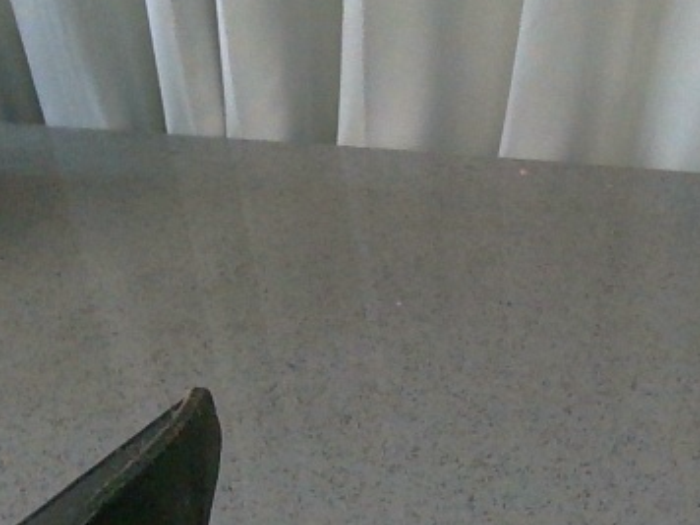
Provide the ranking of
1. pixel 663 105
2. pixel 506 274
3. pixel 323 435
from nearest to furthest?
pixel 323 435, pixel 506 274, pixel 663 105

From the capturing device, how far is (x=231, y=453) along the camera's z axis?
1.420 feet

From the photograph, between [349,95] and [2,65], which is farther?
[2,65]

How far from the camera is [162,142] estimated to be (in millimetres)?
806

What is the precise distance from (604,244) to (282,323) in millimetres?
251

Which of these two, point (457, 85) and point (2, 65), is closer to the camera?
point (457, 85)

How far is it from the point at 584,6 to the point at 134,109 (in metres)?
0.458

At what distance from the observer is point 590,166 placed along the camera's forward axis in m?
0.711

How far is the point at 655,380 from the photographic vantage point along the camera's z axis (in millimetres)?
451

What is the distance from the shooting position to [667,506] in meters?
0.374

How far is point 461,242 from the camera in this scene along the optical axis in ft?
1.981

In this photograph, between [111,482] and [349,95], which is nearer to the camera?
[111,482]

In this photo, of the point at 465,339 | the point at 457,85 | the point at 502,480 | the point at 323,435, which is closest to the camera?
the point at 502,480

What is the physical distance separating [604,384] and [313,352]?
0.181 metres

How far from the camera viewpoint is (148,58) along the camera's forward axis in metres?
0.800

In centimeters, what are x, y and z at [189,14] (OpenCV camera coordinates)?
(-14.1, -22.1, 72.2)

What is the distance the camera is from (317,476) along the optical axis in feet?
1.354

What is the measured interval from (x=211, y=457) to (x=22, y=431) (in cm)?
40.1

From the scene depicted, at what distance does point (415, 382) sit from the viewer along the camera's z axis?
47.0 centimetres

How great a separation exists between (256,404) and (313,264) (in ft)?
0.498

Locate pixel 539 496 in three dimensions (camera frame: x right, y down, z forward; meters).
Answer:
(0.096, 0.118, 0.386)

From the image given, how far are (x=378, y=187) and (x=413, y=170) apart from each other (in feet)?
0.158

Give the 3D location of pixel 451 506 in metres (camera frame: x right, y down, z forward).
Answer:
(0.051, 0.121, 0.387)
